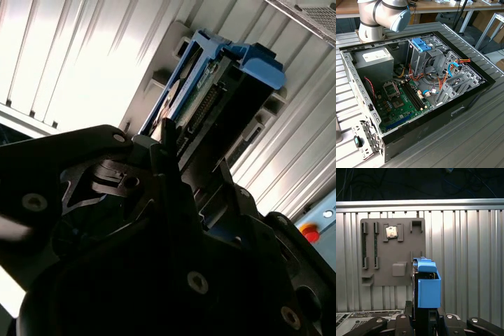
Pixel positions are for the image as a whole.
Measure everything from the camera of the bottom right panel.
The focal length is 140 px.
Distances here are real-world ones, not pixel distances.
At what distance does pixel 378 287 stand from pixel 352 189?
1.158m

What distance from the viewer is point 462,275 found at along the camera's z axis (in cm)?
46.5

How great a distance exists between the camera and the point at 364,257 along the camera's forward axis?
0.417 meters

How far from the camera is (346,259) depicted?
0.443 m

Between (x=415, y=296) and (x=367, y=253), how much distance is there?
0.361 meters

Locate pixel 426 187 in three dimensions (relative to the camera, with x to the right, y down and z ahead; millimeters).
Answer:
(63, -597, 1286)

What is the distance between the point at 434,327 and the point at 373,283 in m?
0.365

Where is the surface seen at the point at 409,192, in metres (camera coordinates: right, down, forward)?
(-0.095, -0.546, 1.275)

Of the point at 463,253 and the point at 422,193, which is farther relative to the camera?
the point at 422,193

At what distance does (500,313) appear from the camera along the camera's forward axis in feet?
1.550

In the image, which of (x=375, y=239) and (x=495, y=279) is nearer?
(x=375, y=239)

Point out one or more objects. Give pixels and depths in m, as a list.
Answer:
- grey holder plate (393, 252): 0.443 m
- disk (427, 287): 0.113 m

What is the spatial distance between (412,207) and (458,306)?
1.195 feet

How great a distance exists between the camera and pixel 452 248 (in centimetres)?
46.2

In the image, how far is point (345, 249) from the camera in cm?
44.3

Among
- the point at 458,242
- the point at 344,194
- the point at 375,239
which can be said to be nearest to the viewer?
the point at 375,239

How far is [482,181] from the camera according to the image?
1.322 m

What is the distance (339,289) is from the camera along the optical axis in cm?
44.4
